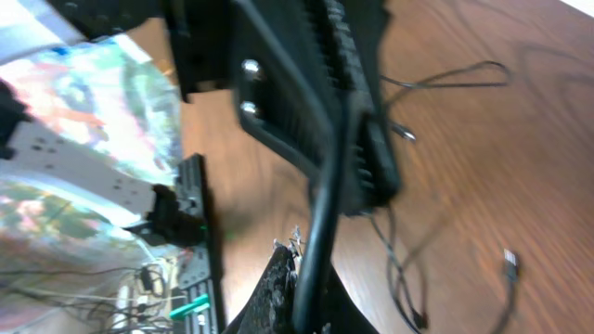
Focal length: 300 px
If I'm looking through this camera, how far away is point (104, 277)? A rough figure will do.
1738 millimeters
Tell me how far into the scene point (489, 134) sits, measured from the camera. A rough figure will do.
452 millimeters
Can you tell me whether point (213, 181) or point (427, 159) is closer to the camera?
point (427, 159)
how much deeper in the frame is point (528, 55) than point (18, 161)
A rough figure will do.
168 millimeters
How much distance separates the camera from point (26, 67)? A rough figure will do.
807 millimeters
